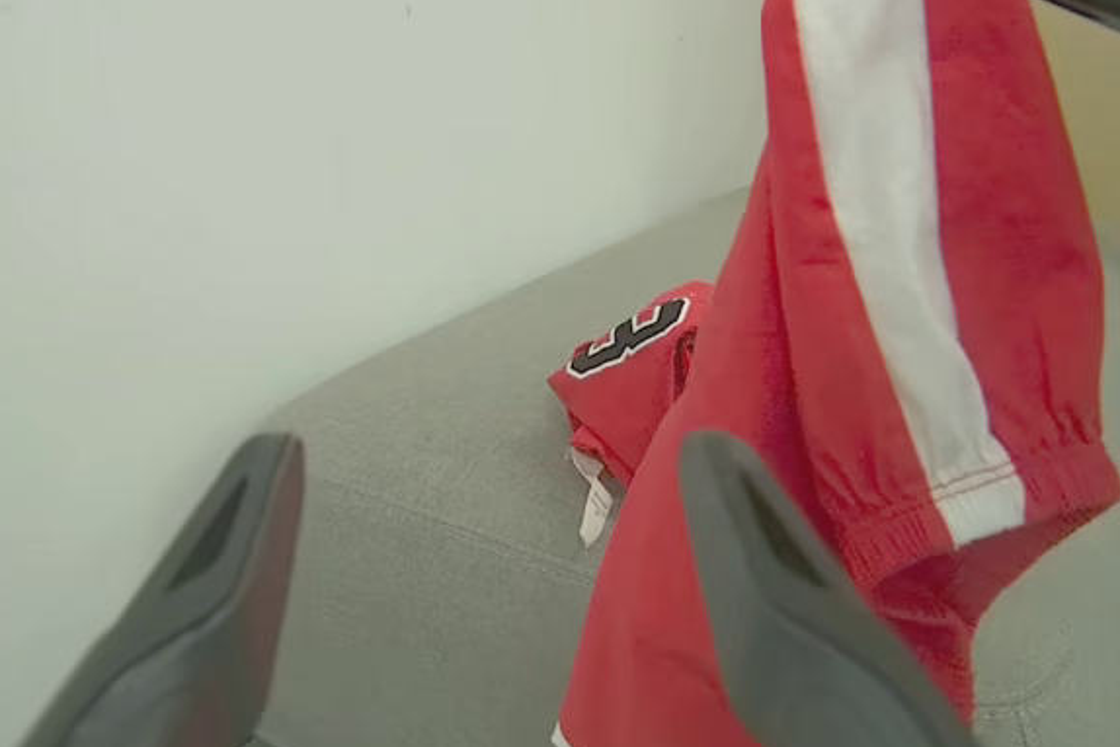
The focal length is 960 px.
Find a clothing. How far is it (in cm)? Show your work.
Position in the image: (896, 355)
Edges: (704, 323), (1101, 438)
Span in pixels = sqrt((1101 - 704)^2 + (438 - 323)^2) = 413 px
Real span: about 11.2 cm
Depth = focal length * real span / span in pixels = 960 * 11.2 / 413 = 26.0 cm
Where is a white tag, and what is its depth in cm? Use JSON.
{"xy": [584, 463], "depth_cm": 53.2}
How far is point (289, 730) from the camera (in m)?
0.644
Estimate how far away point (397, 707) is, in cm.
57.4
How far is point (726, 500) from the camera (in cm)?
9.7
